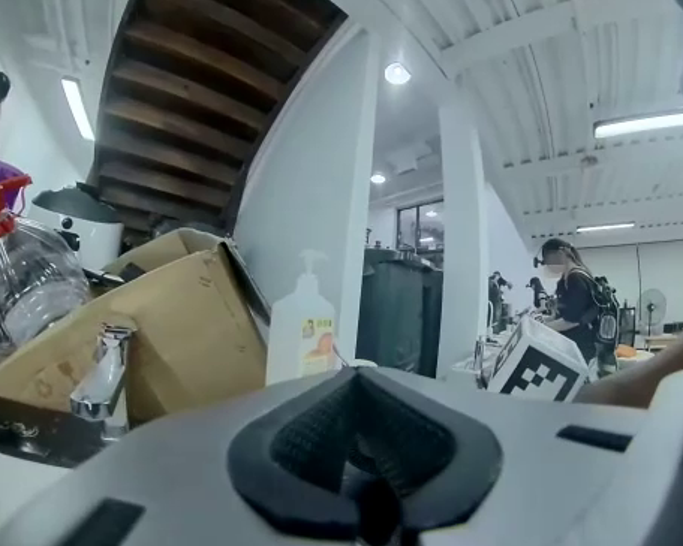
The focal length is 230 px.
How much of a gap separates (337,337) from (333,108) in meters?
1.169

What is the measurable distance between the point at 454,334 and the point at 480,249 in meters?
0.540

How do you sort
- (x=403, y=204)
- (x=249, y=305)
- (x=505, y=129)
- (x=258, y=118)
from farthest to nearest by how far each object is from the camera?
(x=403, y=204)
(x=505, y=129)
(x=258, y=118)
(x=249, y=305)

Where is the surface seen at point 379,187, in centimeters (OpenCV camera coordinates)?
(134.8, -302.4, 756.1)

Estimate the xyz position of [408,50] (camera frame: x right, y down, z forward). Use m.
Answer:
(0.415, -1.411, 1.005)

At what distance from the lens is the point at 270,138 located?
5.997ft

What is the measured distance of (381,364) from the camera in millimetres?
1001

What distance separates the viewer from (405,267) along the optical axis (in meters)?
1.124

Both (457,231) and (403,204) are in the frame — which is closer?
(457,231)

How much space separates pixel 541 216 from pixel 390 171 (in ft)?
14.569

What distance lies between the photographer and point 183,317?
0.287 m

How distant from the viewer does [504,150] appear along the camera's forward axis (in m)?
2.053

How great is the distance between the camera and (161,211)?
1.751 metres

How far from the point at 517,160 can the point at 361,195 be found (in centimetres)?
273.3

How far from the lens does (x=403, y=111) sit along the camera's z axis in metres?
3.935

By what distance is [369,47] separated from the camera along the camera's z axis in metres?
0.919

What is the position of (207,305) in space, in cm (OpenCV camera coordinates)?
(-19.4, 5.0, 30.4)

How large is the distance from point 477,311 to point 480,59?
66.47 inches

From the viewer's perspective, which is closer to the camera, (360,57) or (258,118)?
(360,57)

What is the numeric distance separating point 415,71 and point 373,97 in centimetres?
66.5

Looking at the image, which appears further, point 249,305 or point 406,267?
point 406,267

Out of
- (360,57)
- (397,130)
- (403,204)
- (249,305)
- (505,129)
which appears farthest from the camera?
(403,204)

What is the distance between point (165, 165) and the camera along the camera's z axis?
1448 millimetres
